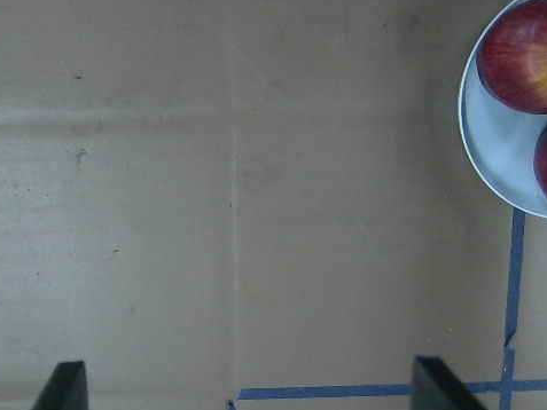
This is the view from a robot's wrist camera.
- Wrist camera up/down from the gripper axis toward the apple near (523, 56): up
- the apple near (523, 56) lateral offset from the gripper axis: 0.191 metres to the right
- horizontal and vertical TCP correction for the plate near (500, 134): 0.214 metres to the right; 0.068 metres up
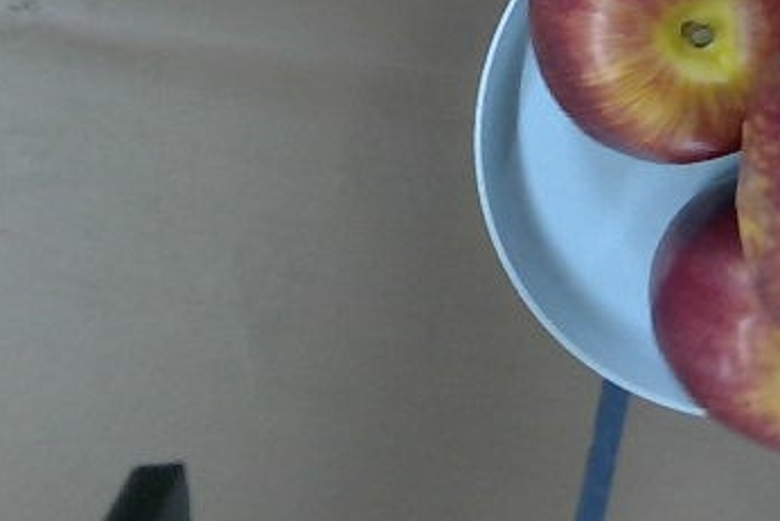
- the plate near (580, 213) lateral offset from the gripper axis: 0.036 metres to the right
